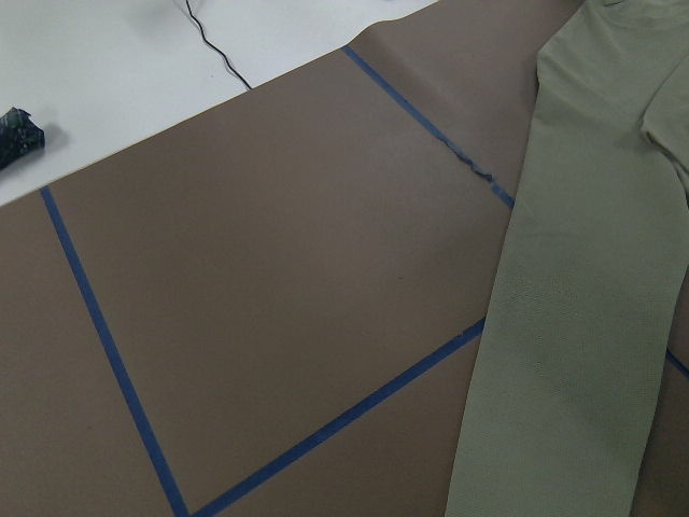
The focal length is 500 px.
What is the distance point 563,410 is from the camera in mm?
385

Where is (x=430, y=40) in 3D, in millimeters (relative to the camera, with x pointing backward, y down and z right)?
(-598, -264, 102)

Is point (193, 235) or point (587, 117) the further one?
point (587, 117)

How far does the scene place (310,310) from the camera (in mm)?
441

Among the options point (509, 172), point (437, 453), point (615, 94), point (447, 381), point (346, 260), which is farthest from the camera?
point (615, 94)

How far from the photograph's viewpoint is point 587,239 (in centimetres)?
45.6

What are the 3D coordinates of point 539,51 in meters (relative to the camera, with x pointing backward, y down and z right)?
(-0.576, -0.243, 0.225)

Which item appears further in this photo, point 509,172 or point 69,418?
point 509,172

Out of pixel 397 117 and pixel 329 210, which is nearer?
pixel 329 210

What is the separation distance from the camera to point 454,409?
1.290ft

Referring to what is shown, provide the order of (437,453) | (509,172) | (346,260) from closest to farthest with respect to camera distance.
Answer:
(437,453), (346,260), (509,172)

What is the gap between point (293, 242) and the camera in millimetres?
475

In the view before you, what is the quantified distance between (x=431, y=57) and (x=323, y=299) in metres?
0.33

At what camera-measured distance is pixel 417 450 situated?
380 millimetres

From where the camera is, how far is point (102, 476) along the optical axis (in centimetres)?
38.4

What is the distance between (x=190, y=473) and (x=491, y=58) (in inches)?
20.71

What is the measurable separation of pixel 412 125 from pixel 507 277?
0.20m

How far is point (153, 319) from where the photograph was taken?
0.45 metres

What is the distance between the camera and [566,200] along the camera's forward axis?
18.79 inches

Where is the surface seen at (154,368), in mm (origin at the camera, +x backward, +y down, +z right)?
(-424, 91, -161)

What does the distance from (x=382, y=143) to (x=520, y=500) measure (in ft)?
1.15

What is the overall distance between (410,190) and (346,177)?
6.7 cm

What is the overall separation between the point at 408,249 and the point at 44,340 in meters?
0.34
